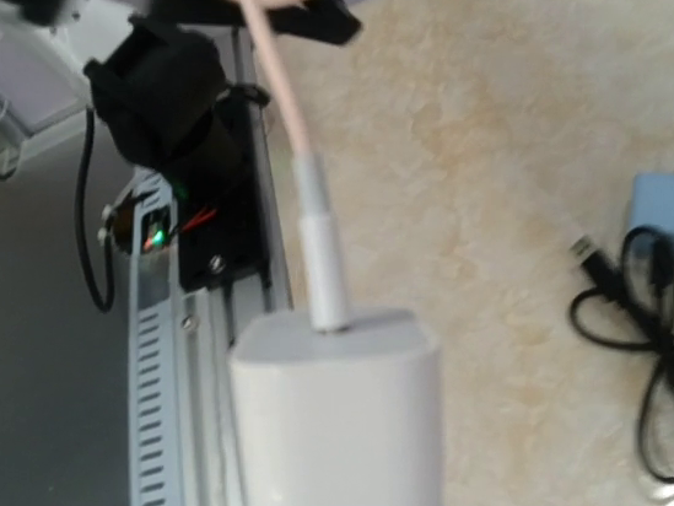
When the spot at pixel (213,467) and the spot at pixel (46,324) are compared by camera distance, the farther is the spot at pixel (46,324).
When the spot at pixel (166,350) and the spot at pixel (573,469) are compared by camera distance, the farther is the spot at pixel (166,350).
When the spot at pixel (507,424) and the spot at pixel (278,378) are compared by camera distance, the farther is the spot at pixel (507,424).
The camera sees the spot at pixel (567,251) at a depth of 37.6 cm.
